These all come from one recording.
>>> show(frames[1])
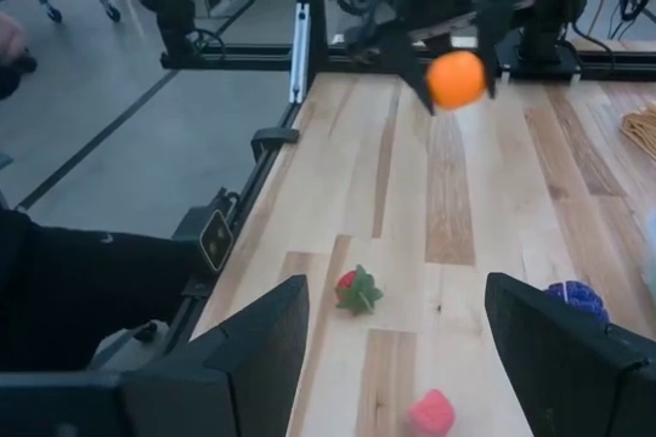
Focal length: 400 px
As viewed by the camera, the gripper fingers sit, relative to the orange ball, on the left.
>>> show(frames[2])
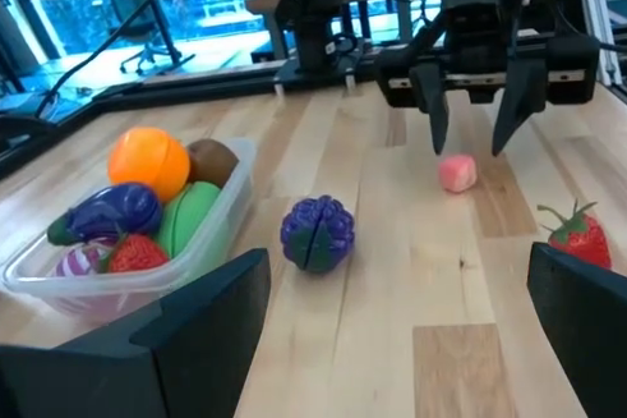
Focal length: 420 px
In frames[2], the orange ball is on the left.
